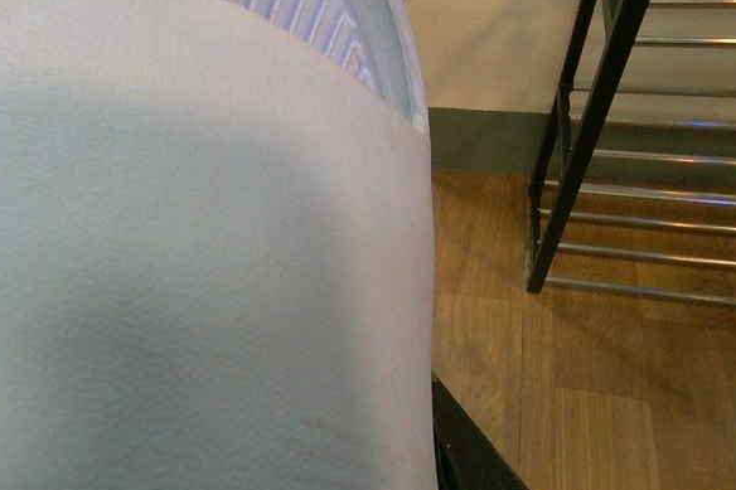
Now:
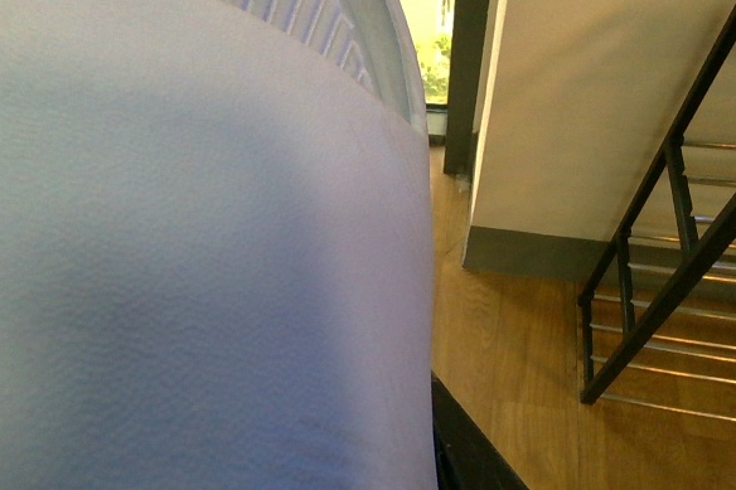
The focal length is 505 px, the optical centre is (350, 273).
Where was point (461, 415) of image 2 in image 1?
on the gripper
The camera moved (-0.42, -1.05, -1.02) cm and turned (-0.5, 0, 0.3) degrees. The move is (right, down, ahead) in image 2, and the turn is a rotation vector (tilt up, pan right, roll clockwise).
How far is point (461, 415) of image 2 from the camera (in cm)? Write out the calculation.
Match in image 1: it moves with the camera, so can't triangulate
Depth: about 7.9 cm
